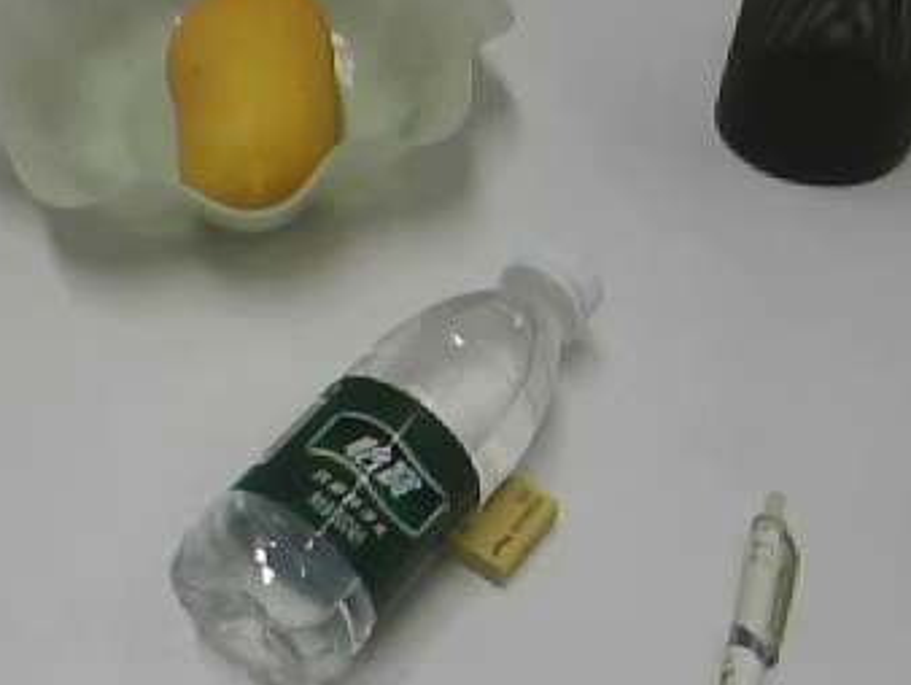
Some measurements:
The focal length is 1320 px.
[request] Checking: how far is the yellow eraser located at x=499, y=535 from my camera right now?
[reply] The range from the camera to the yellow eraser located at x=499, y=535 is 408 mm.
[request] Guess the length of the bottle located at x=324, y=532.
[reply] End to end, the bottle located at x=324, y=532 spans about 170 mm.
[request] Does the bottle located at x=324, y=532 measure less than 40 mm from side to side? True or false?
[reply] False.
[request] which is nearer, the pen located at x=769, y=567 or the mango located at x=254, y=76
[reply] Between the mango located at x=254, y=76 and the pen located at x=769, y=567, the nearer to the camera turns out to be the pen.
